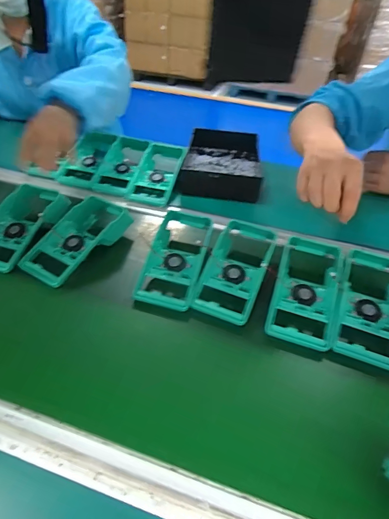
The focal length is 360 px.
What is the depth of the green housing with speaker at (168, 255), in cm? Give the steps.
Endpoints: (190, 214), (160, 307)
Real size ≈ 14.9 cm
Size in the image = √((190 − 160)² + (307 − 214)²) = 98 px
Depth = focal length × real size ÷ size in the image = 360 × 14.9 ÷ 98 = 54.7 cm
